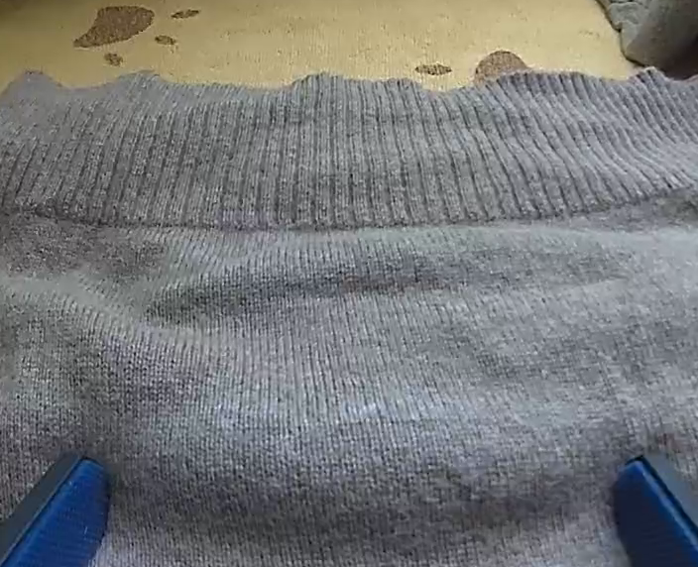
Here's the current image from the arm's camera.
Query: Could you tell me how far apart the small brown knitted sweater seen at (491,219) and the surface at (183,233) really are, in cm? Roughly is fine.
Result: not visible
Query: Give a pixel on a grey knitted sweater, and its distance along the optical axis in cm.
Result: (374,362), 12 cm
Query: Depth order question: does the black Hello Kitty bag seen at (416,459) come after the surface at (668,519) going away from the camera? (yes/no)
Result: not in this picture
